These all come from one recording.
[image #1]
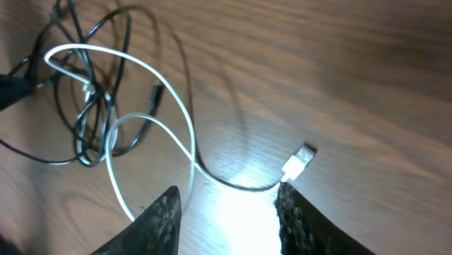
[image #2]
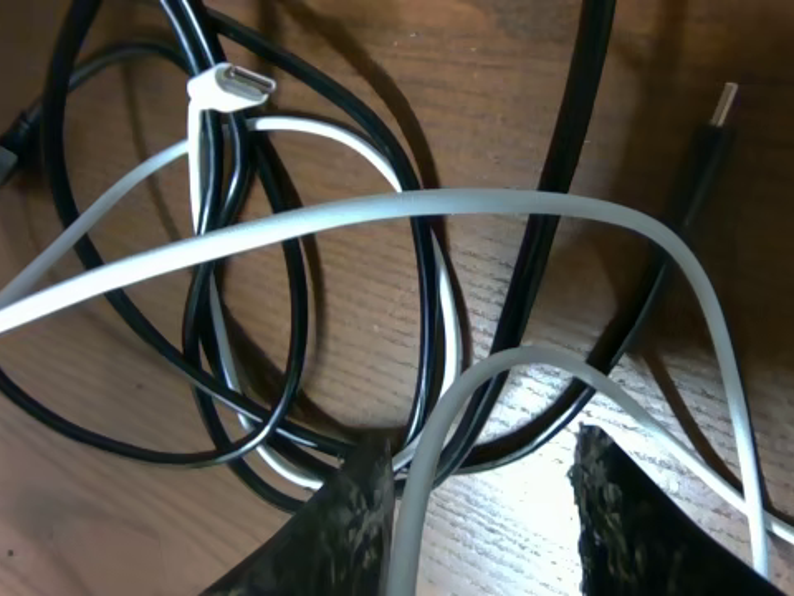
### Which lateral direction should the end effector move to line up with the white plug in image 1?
right

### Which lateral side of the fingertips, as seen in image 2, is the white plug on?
left

